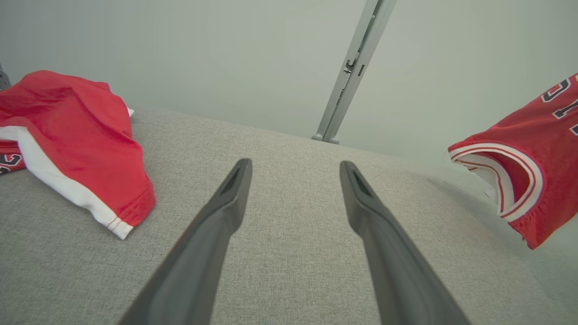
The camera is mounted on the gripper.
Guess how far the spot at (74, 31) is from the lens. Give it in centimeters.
about 54.0 cm
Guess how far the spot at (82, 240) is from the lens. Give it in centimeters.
about 17.4 cm
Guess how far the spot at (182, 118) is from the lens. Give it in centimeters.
about 38.1 cm
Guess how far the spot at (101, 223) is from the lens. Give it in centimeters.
about 17.5 cm
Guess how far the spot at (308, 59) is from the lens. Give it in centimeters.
about 63.0 cm
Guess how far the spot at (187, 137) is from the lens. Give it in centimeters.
about 32.8 cm
